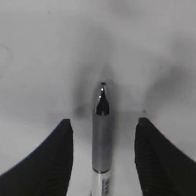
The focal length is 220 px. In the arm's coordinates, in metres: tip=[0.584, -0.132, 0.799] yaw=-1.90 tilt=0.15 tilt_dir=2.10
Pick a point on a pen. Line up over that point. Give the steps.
Pen: at (102, 132)
Where the gripper would land: (103, 125)
Gap right in the image: about 0.000 m
Gap up in the image: about -0.003 m
Image right, in the arm's axes = (cos(yaw), sin(yaw)) = (cos(-1.90), sin(-1.90)) = (-0.323, -0.946)
Image up, in the arm's axes = (-sin(yaw), cos(yaw)) = (0.946, -0.323)
Move = gap right * image right + gap up * image up = 0.000 * (-0.323, -0.946) + (-0.003) * (0.946, -0.323) = (-0.003, 0.001) m
Target = tip + move = (0.584, -0.132) + (-0.003, 0.001) = (0.581, -0.131) m
Distance to move = sqrt((-0.003)^2 + 0.001^2) = 0.003 m
Already lined up (within 0.02 m)? 0.003 < 0.02, so yes
